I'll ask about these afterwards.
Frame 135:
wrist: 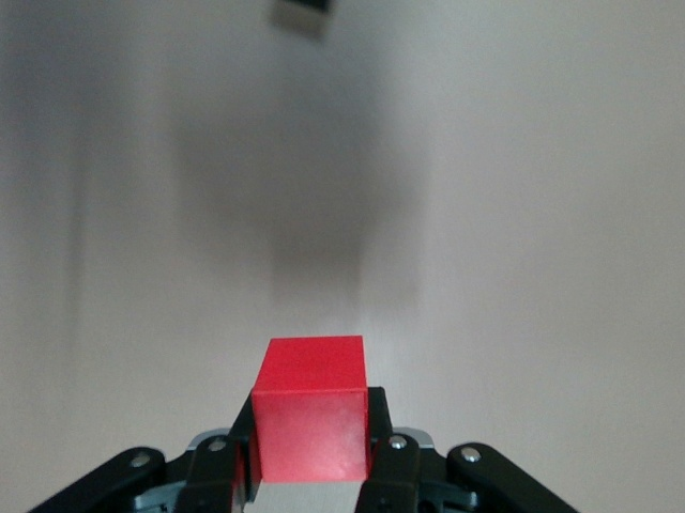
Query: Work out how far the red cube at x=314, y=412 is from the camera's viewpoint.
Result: Roughly 13 cm.
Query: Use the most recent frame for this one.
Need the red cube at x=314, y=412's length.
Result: Roughly 5 cm.
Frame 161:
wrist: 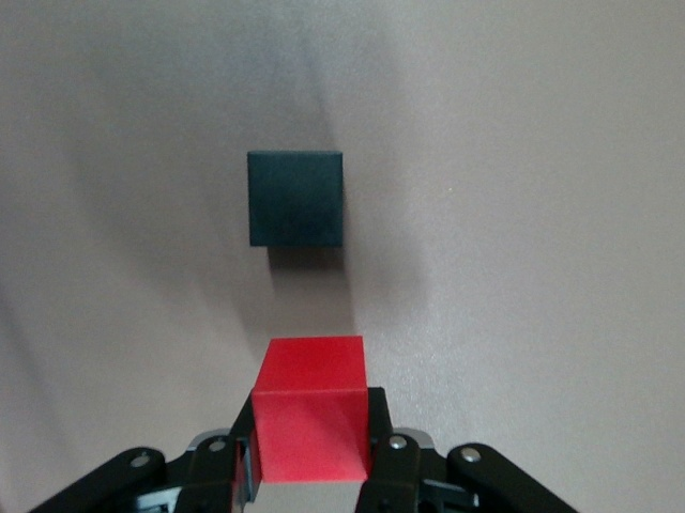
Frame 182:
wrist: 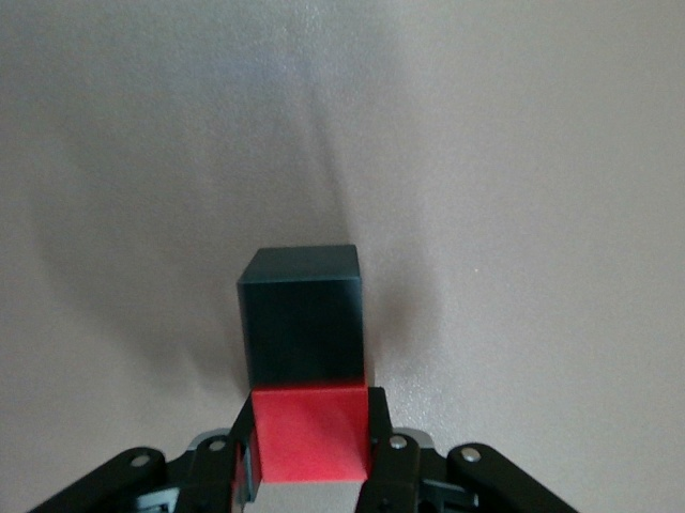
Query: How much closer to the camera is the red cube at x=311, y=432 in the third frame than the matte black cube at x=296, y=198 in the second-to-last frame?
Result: 3 cm.
